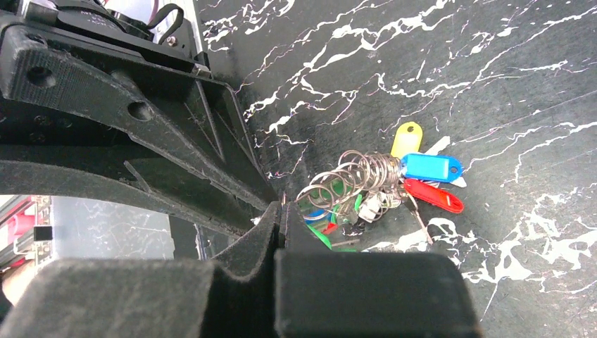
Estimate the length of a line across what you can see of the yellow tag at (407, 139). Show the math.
Physical size ≈ 2.1 cm
Endpoints: (395, 136), (420, 144)
Apparent size = √((420 - 395)² + (144 - 136)²) = 26 px
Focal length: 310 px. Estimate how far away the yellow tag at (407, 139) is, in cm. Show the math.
Distance = focal length × physical size / apparent size = 310 × 2.1 / 26 = 25.0 cm
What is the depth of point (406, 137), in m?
0.259
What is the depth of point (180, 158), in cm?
14.1
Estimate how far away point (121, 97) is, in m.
0.121
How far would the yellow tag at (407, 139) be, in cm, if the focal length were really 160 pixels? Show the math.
Distance = focal length × physical size / apparent size = 160 × 2.1 / 26 = 12.9 cm
